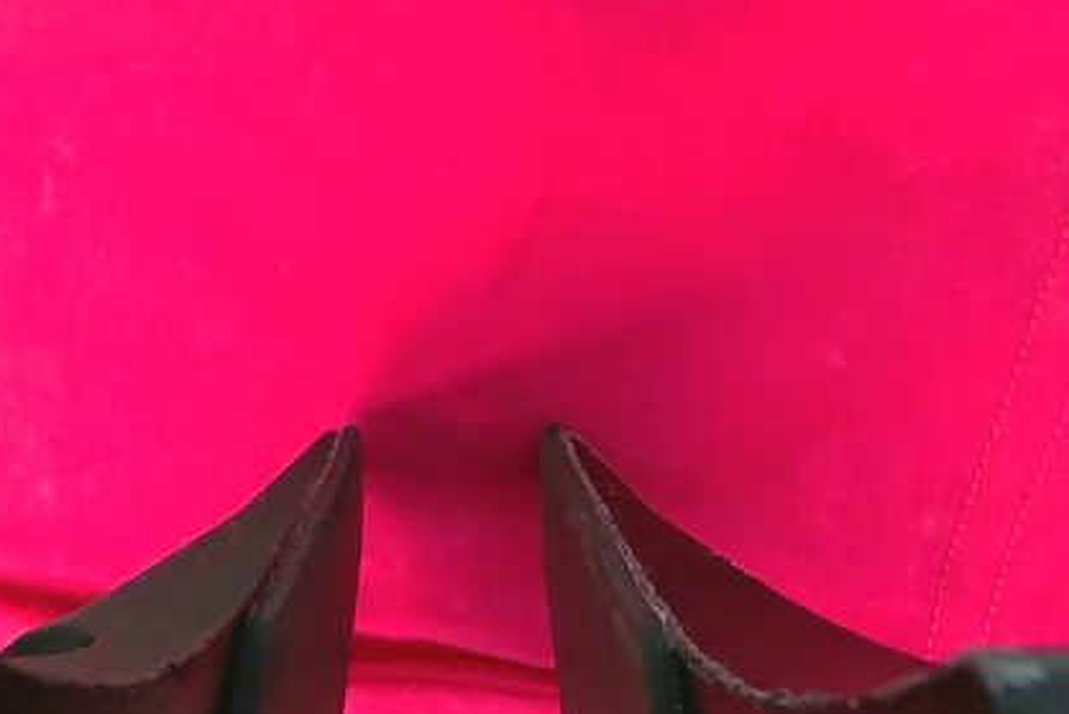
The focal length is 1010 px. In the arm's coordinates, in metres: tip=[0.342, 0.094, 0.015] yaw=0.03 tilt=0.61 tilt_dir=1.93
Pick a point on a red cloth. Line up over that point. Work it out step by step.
Red cloth: pixel (791, 147)
Where the gripper would land: (450, 452)
Gap right in the image: about 0.044 m
Gap up in the image: about 0.047 m
Image right, in the arm's axes = (cos(yaw), sin(yaw)) = (cos(0.03), sin(0.03)) = (1.000, 0.030)
Image up, in the arm's axes = (-sin(yaw), cos(yaw)) = (-0.030, 1.000)
Move = gap right * image right + gap up * image up = 0.044 * (1.000, 0.030) + 0.047 * (-0.030, 1.000) = (0.043, 0.048) m
New position = tip + move = (0.342, 0.094) + (0.043, 0.048) = (0.385, 0.142) m
Distance to move = sqrt(0.043^2 + 0.048^2) = 0.064 m
Lined up to begin with (within 0.02 m)? 0.064 >= 0.02, so no
